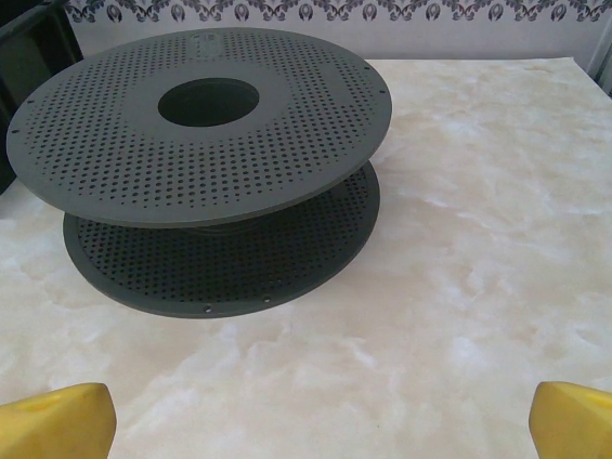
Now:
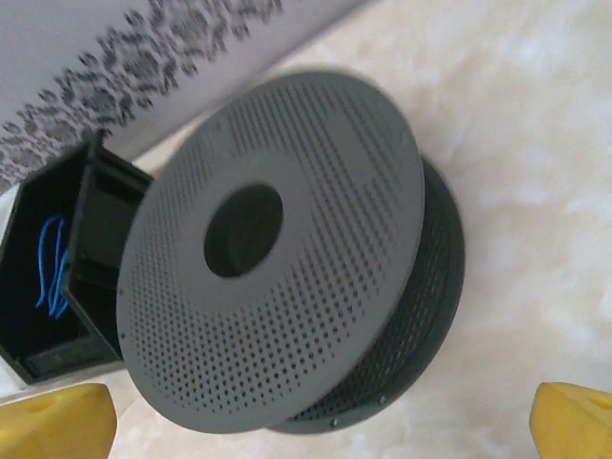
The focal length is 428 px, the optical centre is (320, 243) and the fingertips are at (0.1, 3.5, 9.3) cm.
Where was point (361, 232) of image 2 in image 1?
[332, 128]
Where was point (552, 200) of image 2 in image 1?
[450, 207]
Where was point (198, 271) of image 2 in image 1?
[146, 111]
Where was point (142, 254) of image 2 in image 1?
[77, 84]
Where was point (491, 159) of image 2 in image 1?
[412, 171]
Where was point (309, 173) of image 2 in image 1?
[294, 88]
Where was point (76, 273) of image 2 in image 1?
out of view
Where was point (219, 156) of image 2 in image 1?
[204, 53]
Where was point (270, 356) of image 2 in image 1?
[190, 180]
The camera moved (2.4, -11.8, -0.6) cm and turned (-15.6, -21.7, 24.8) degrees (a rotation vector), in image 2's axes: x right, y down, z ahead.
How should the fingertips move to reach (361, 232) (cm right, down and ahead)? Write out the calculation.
In image 1: (332, 128)
Lens distortion: small
Without the rotation = (332, 128) rotated by (15.6, 21.7, -24.8) degrees = (421, -53)
Disparity in y = -53 - 232 = -285 px
Pixels from centre = -53 - 243 = -296 px
Depth = (focal length * move down - pixels from centre * move ahead) / disparity = (428 * (-11.8) - (-296) * (-0.6)) / (-285) = (-5050.4 - 177.6) / (-285) = -5228 / (-285) = 18.3 cm
Right of the camera = (x - centre x) * depth / focal length = (361 - 320) * 18.3 / 428 = 1.8 cm
Down from the camera = (y - centre y) * depth / focal length = (232 - 243) * 18.3 / 428 = -0.5 cm
Offset = (right, down, depth) - fingertips = (1.8, -0.5, 18.3) - (0.1, 3.5, 9.3) = (1.7, -4.0, 9.0) cm
Between the fingers? no
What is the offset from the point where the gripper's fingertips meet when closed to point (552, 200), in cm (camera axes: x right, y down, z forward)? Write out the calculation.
In image 1: (450, 207)
Lens distortion: small
Without the rotation = (450, 207) rotated by (15.6, 21.7, -24.8) degrees = (611, -49)
Disparity in y = -49 - 200 = -249 px
Pixels from centre = -49 - 243 = -292 px
Depth = (focal length * move down - pixels from centre * move ahead) / disparity = (428 * (-11.8) - (-292) * (-0.6)) / (-249) = (-5050.4 - 175.2) / (-249) = -5225.6 / (-249) = 21.0 cm
Right of the camera = (x - centre x) * depth / focal length = (552 - 320) * 21.0 / 428 = 11.4 cm
Down from the camera = (y - centre y) * depth / focal length = (200 - 243) * 21.0 / 428 = -2.1 cm
Offset = (right, down, depth) - fingertips = (11.4, -2.1, 21.0) - (0.1, 3.5, 9.3) = (11.3, -5.6, 11.7) cm
Between the fingers? no
